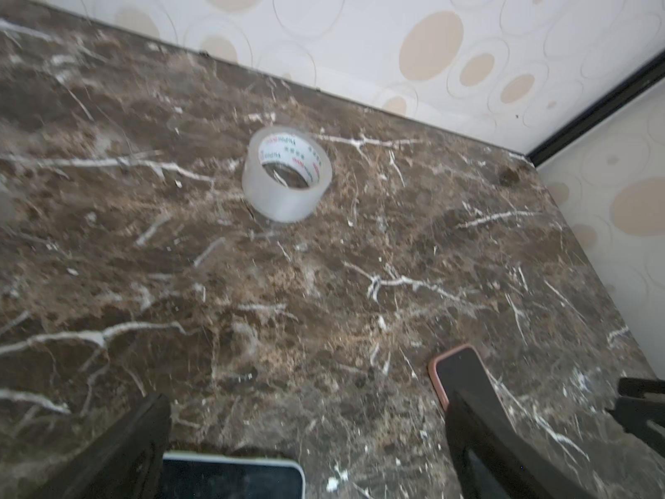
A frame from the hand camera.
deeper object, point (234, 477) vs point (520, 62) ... Point (520, 62).
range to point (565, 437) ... 14.5 in.
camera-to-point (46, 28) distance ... 11.6 in.
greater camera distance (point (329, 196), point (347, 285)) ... Point (329, 196).
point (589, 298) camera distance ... 21.2 in.
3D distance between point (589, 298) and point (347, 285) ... 19.1 in.
